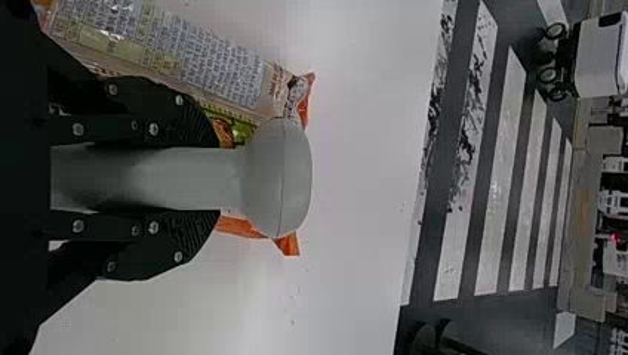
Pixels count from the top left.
Q: Can you tell if the surface at (536, 58) is closer to the camera than the surface at (499, 221)?
A: No
B: Yes
A: A: No
Q: How far from the camera would you say the surface at (462, 159) is?
A: 1.11 meters
B: 2.38 meters
A: B: 2.38 meters
Q: Let me know whether the surface at (605, 235) is farther from the camera than 4.9 meters.
A: Yes
B: No
A: A: Yes
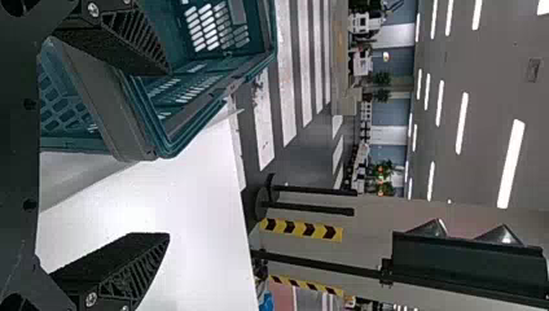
Q: Can you tell if the crate at (188, 123) is closer to the camera than the surface at (337, 245)?
A: Yes
B: No
A: A: Yes
Q: How far from the camera would you say the surface at (461, 172) is?
A: 11.79 meters
B: 2.56 meters
C: 5.49 meters
A: C: 5.49 meters
Q: Let me know whether the surface at (400, 207) is farther from the camera than 5 meters.
A: No
B: Yes
A: A: No
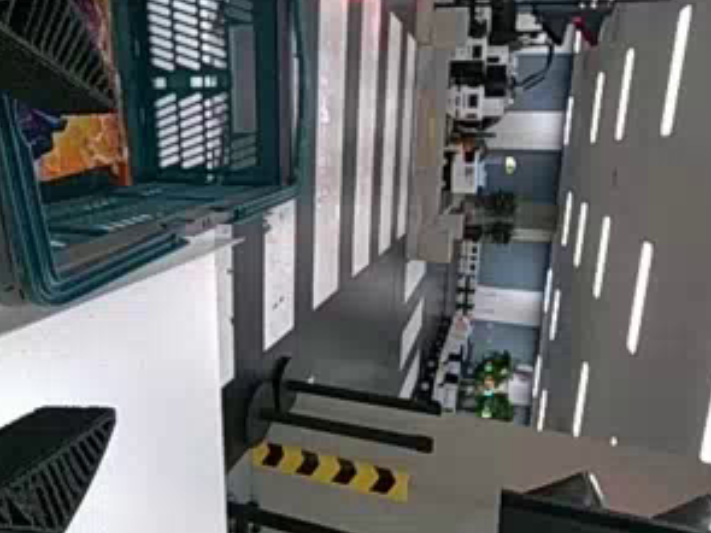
Q: Can you tell if the surface at (307, 500) is closer to the camera than the surface at (526, 184)?
A: No
B: Yes
A: B: Yes
Q: How far from the camera would you say the surface at (283, 261) is?
A: 1.50 meters
B: 0.80 meters
C: 0.43 meters
D: 2.81 meters
A: D: 2.81 meters
Q: Let me know whether the surface at (461, 285) is farther from the camera than 10 meters.
A: Yes
B: No
A: A: Yes
